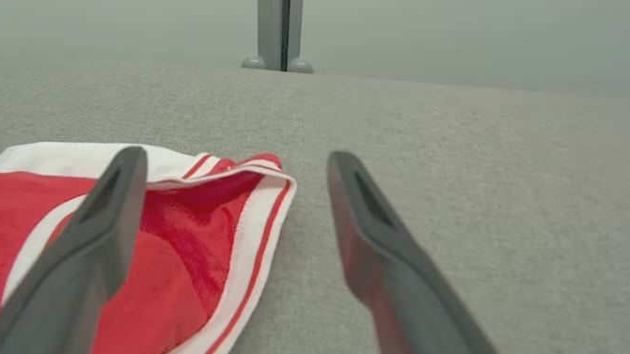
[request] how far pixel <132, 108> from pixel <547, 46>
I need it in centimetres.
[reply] 55.0 centimetres
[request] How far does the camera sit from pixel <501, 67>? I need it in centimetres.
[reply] 65.6 centimetres
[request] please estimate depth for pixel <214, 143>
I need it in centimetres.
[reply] 28.7 centimetres
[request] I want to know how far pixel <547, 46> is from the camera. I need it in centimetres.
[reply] 63.3 centimetres
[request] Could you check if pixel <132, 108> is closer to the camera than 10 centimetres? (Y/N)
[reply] N
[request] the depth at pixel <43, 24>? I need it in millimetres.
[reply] 665 millimetres
